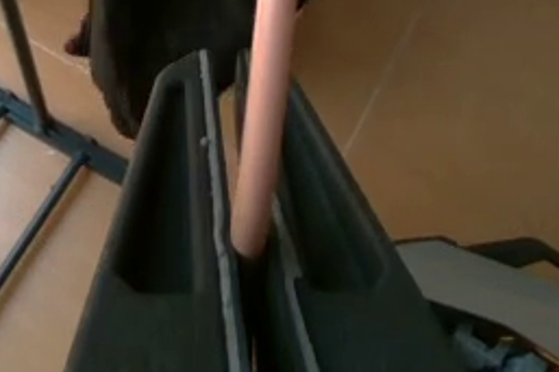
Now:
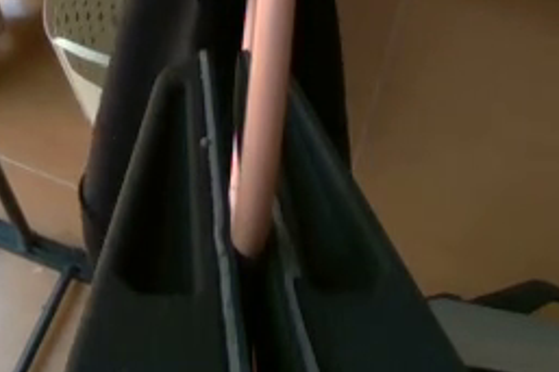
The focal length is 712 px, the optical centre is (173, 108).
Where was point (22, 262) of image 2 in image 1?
[36, 143]
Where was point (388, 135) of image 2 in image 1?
[413, 76]
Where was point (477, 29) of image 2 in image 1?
out of view
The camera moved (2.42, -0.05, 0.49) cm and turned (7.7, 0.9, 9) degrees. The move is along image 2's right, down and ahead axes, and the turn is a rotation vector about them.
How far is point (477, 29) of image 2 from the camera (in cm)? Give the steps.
Same point in image 1: out of view, so can't triangulate
Estimated depth ≈ 138.6 cm
